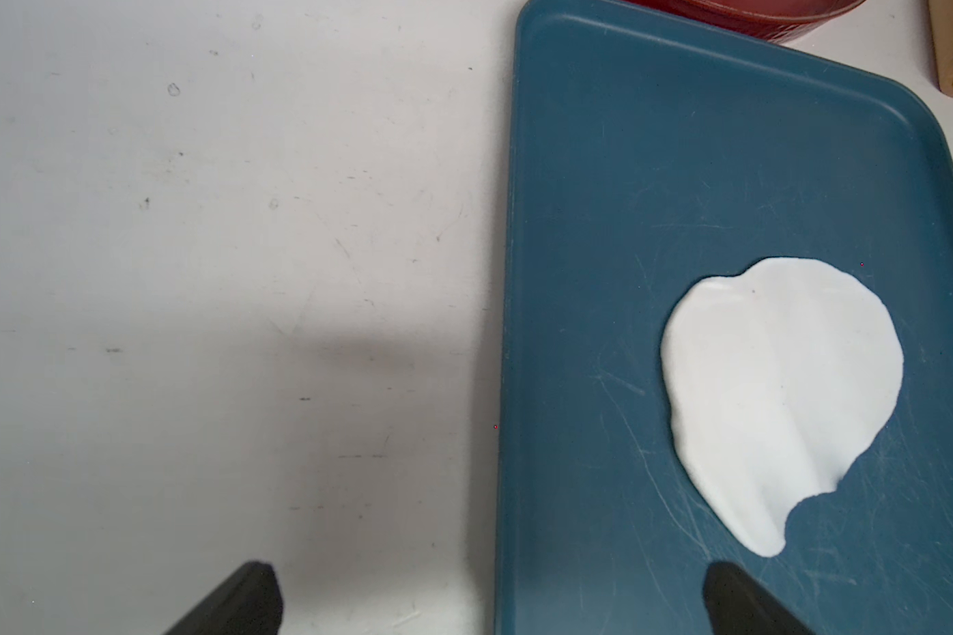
Q: Looking at the dough near (783, 355), how wide is it?
A: About 10.0 cm.
Q: Find the depth of the dough near (783, 355).
A: About 20.7 cm.
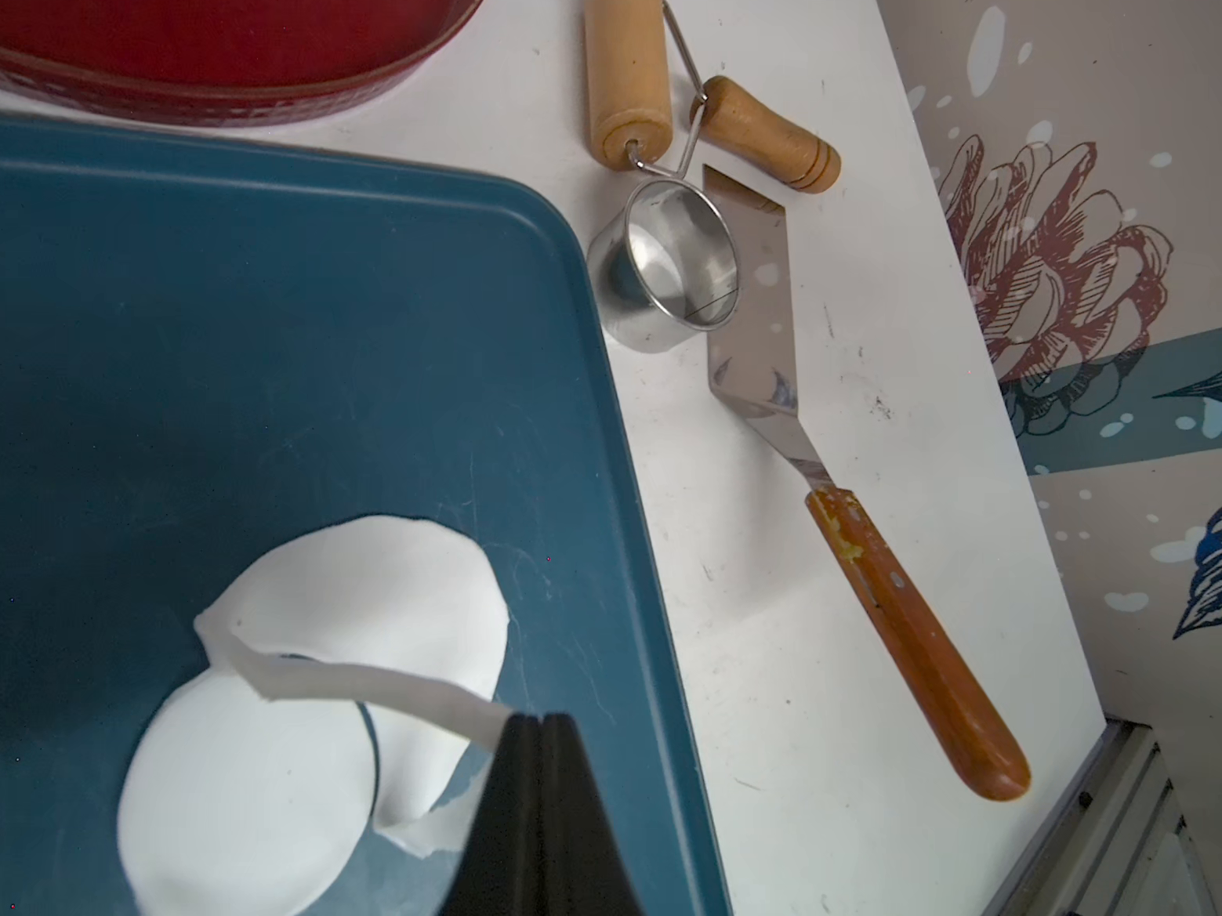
Q: Looking at the wooden handle near (977, 741), how wide is it?
A: About 2.3 cm.
Q: Find the depth of the blue board near (152, 353).
A: About 15.9 cm.
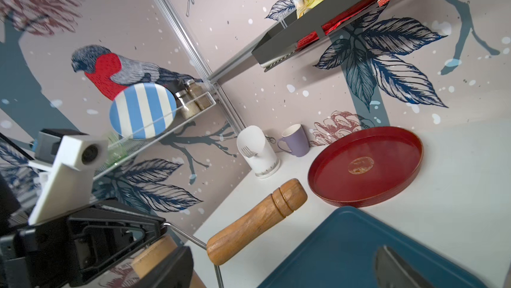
Q: Looking at the brown wooden rolling pin near (288, 197), how wide is it?
A: About 2.4 cm.
Q: Find the depth of the blue board near (327, 269).
A: About 35.9 cm.
